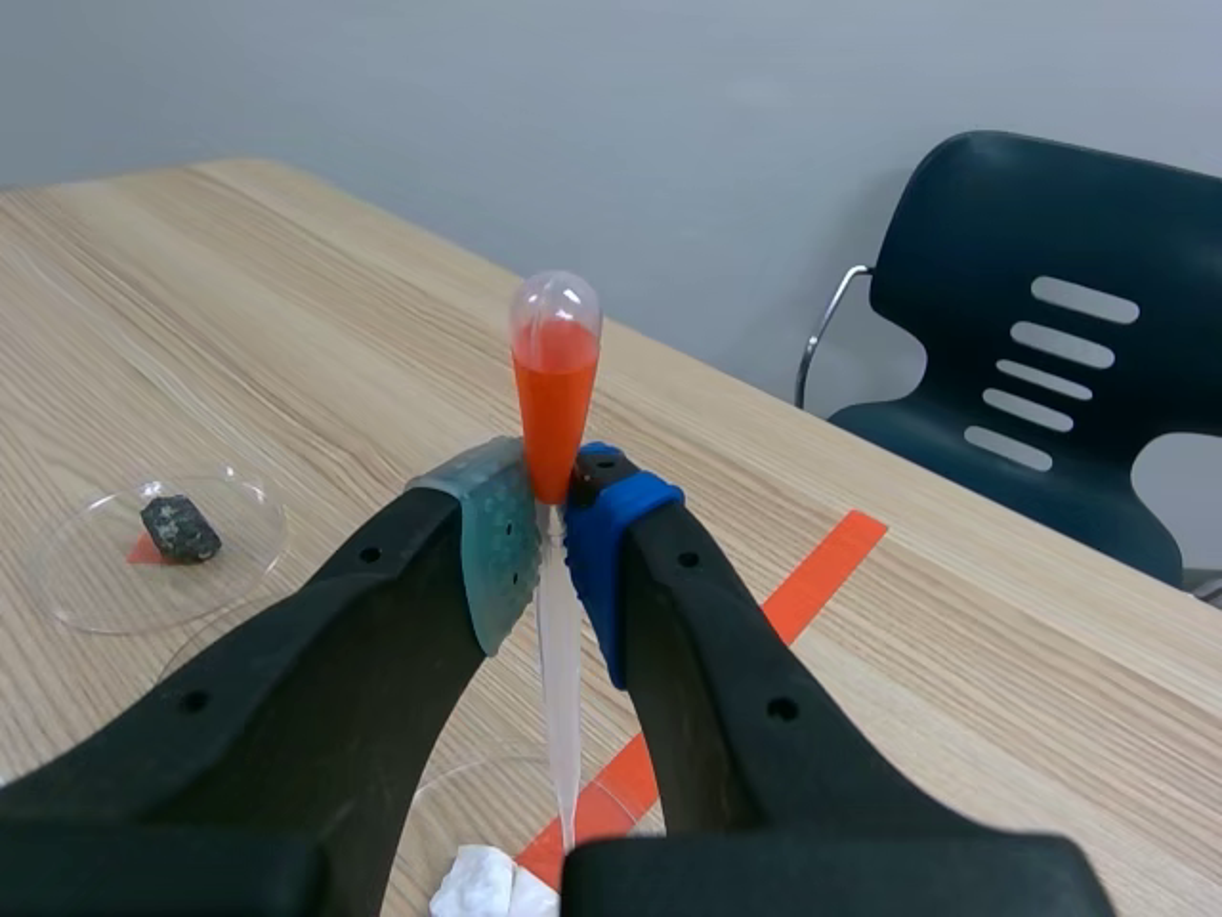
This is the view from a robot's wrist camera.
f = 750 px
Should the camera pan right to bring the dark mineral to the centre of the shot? no
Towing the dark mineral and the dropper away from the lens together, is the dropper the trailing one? yes
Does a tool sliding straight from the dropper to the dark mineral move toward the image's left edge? yes
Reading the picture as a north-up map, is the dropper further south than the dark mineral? no
